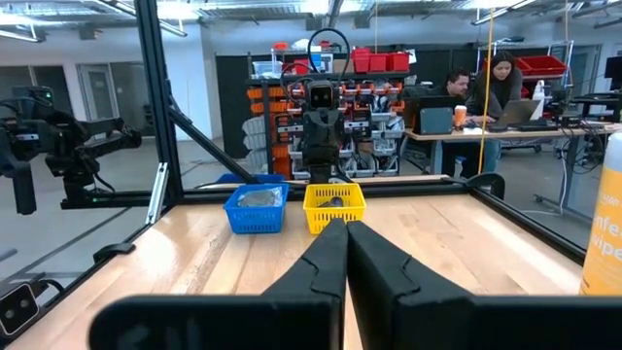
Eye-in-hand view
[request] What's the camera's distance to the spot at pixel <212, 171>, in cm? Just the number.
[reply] 341.4
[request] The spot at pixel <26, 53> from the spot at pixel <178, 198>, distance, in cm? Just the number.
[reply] 505.9
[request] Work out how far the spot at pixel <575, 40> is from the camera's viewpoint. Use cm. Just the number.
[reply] 403.3
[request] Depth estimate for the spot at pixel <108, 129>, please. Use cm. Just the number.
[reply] 80.0
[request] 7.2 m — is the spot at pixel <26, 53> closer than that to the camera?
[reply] yes
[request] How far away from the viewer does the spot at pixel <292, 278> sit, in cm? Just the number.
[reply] 6.6
